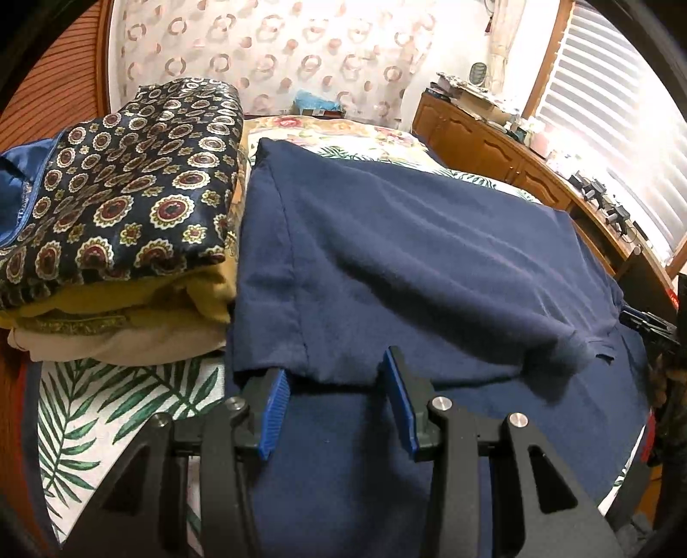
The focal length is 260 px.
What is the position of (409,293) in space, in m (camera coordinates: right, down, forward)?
(0.038, 0.005, 0.144)

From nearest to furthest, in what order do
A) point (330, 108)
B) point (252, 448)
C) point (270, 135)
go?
point (252, 448), point (270, 135), point (330, 108)

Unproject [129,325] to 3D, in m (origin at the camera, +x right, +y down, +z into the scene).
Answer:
(-0.098, 0.018, 0.092)

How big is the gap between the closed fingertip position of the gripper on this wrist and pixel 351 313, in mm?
22

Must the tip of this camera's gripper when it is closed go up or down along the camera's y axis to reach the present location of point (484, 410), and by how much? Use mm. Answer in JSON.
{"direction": "down", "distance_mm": 37}

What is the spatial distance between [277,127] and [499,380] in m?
1.223

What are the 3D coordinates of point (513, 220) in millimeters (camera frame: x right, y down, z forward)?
(214, -80, 271)

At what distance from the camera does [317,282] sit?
5.50 inches

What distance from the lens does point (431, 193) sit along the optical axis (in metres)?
0.246

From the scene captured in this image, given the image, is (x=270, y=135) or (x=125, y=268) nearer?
(x=125, y=268)

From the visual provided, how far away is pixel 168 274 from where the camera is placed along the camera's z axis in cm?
8.1

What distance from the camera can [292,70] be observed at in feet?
4.444

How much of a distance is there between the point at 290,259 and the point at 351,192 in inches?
3.35

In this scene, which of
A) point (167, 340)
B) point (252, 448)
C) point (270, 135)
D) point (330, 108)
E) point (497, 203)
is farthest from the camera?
point (330, 108)

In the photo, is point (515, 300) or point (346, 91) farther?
point (346, 91)

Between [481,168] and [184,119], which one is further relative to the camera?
[481,168]

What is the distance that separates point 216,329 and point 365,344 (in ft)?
0.234

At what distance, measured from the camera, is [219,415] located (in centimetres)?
6.7

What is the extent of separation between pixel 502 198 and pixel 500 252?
5.49 inches

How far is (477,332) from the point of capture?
14.0 cm

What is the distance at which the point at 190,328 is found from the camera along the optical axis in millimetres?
105

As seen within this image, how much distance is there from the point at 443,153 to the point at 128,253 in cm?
207.6

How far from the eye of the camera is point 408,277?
0.477 ft

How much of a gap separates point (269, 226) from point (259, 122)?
118.0 centimetres

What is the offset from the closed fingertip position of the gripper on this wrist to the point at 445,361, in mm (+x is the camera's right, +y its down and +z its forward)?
(58, 7, 4)

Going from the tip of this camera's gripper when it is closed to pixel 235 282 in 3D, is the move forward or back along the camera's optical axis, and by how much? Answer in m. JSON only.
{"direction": "back", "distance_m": 0.020}

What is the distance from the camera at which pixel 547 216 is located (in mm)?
320
